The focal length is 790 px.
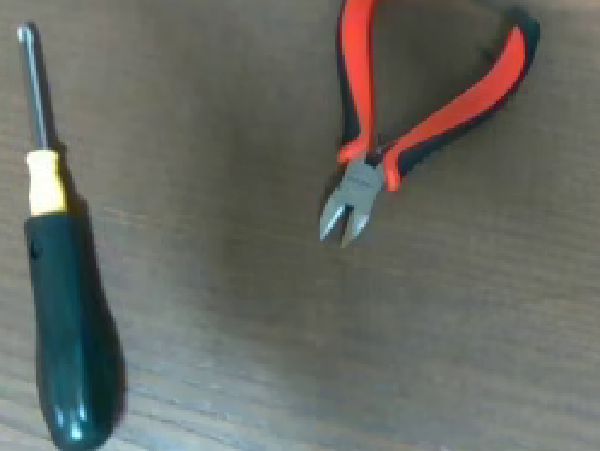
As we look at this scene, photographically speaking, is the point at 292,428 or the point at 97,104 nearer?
the point at 292,428

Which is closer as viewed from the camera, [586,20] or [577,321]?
[577,321]

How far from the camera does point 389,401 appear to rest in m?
0.27

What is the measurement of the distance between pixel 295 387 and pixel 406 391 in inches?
1.47

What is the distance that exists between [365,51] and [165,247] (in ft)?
0.32

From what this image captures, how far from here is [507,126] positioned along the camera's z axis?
0.28 m

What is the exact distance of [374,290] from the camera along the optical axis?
27.2cm

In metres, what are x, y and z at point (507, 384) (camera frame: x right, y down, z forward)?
(0.070, 0.054, 0.266)

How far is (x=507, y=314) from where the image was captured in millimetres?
270

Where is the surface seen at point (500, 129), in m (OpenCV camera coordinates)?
(0.073, -0.035, 0.282)

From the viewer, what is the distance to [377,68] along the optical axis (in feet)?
0.94

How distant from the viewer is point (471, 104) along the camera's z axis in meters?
0.27

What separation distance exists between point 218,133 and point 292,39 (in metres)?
0.04

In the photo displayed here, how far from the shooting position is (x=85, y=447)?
0.25 meters

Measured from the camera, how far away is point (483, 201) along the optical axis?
0.28m

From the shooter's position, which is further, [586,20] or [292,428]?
[586,20]

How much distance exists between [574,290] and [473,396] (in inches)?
2.02

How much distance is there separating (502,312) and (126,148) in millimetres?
144

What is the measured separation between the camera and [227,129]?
11.14 inches

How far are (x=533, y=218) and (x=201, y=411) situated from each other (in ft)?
0.43

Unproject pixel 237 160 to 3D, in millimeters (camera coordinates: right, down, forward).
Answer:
(-22, -23, 280)
